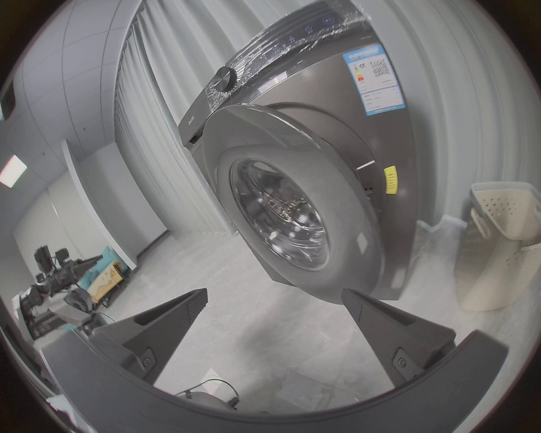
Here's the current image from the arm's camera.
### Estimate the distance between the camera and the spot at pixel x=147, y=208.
2840mm

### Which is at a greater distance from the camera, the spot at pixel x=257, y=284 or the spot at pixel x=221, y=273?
the spot at pixel x=221, y=273

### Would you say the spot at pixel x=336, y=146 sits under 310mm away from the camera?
yes

